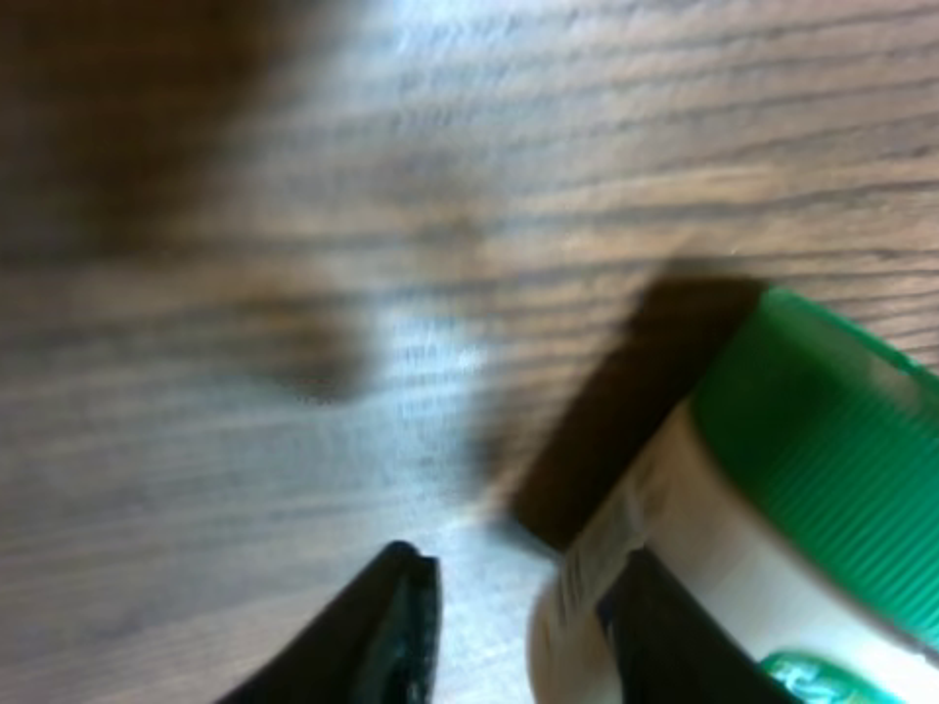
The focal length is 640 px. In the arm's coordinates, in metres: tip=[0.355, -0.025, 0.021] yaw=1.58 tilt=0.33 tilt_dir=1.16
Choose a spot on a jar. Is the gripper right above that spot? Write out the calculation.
Jar: pixel (902, 556)
Going straight down, the gripper lands at: (467, 443)
Gap right in the image ≈ 0.048 m
Gap up in the image ≈ 0.013 m (measured in the arm's xy plane; from this camera angle, the point appears below the landing spot)
Image right, in the arm's axes = (cos(yaw), sin(yaw)) = (cos(1.58), sin(1.58)) = (-0.009, 1.000)
Image up, in the arm's axes = (-sin(yaw), cos(yaw)) = (-1.000, -0.009)
Move = gap right × image right + gap up × image up = 0.048 × (-0.009, 1.000) + 0.013 × (-1.000, -0.009) = (-0.013, 0.048) m
New position = tip + move = (0.355, -0.025) + (-0.013, 0.048) = (0.342, 0.023) m
Length of the move = √((-0.013)² + 0.048²) = 0.050 m
Lined up (within 0.02 m)? 0.050 ≥ 0.02, so no
